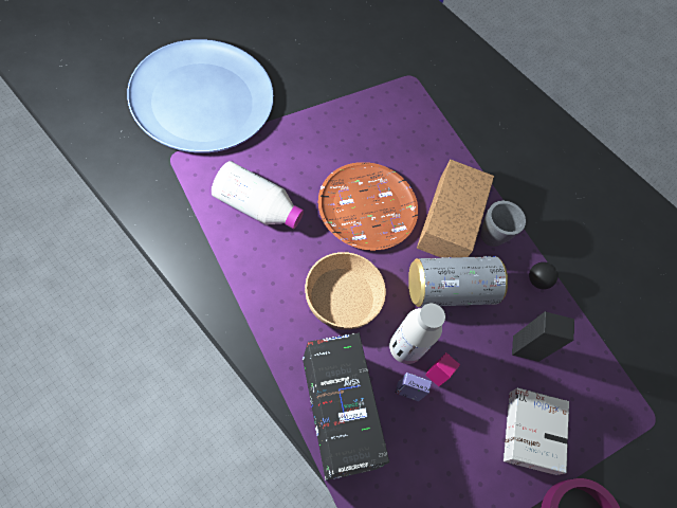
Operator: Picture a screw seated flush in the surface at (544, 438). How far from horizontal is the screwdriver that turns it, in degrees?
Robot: 90 deg.
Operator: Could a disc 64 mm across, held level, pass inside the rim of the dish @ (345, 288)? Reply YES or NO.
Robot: YES.
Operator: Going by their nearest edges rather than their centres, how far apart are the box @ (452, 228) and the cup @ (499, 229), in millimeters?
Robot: 5 mm.
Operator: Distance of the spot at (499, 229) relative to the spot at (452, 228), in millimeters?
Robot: 68 mm.
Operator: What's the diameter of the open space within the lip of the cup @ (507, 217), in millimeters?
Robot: 46 mm.
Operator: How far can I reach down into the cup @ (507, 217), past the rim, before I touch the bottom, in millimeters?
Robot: 55 mm.
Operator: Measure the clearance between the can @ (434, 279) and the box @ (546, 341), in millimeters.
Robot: 45 mm.
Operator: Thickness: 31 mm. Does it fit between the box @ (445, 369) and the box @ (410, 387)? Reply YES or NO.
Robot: NO.
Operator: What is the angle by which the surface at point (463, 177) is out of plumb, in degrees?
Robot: 90 deg.
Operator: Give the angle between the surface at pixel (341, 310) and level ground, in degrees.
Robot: 0 deg.
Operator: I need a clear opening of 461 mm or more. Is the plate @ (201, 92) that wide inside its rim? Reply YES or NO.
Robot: NO.
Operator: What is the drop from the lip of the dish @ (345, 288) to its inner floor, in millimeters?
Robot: 31 mm.
